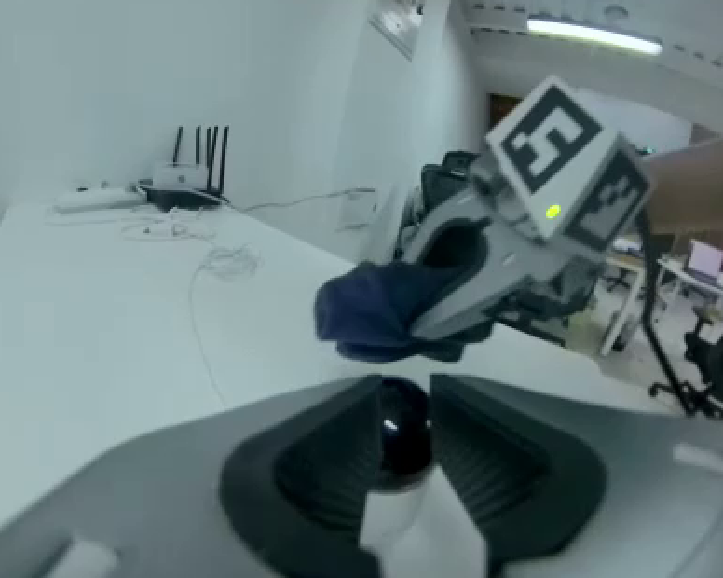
> How much farther into the scene does the spot at pixel 409,204 lie than the dome seen at 401,440? (Unit: feet)
6.1ft
> Give the depth of the spot at pixel 323,256 relative to the camera. (Unit: feet)
1.9ft
> Let me know the depth of the spot at pixel 586,351. (Unit: feet)
5.3ft
> Can you tell how far the spot at pixel 241,217 is from the camera? (Unit: feet)
2.4ft
> What's the depth of the spot at pixel 384,86 in this frame? (Unit: feet)
3.8ft
